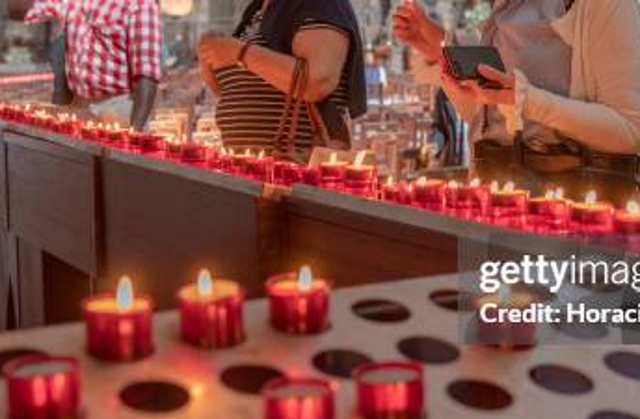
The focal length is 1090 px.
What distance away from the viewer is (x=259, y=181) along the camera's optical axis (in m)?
2.57

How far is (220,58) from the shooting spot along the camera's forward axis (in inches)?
131

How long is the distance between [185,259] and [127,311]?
1.50 meters

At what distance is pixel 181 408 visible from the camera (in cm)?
120

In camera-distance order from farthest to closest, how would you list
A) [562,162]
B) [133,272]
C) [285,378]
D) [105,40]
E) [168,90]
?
1. [168,90]
2. [105,40]
3. [133,272]
4. [562,162]
5. [285,378]

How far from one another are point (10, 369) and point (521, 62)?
6.01 ft

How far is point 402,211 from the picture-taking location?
2.08 meters

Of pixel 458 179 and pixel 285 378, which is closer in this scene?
pixel 285 378

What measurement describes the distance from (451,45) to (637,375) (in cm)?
129

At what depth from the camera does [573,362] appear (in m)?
1.33

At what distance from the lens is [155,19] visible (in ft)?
16.2

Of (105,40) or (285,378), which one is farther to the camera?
(105,40)

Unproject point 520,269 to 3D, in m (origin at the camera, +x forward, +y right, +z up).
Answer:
(1.60, 0.30, -0.09)

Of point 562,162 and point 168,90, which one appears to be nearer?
point 562,162

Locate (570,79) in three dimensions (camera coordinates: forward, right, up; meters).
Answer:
(2.63, 0.61, 0.32)

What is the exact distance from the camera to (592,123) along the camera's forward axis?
247 cm

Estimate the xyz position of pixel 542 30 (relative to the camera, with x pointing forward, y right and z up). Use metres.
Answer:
(2.65, 0.55, 0.44)

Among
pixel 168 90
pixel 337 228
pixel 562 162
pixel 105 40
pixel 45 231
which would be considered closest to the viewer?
pixel 337 228

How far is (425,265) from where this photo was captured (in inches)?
77.3

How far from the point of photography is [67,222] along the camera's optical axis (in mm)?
3622

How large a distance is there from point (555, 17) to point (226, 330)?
157 centimetres

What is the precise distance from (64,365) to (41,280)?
316 centimetres

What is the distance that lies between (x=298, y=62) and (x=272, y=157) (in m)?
0.33
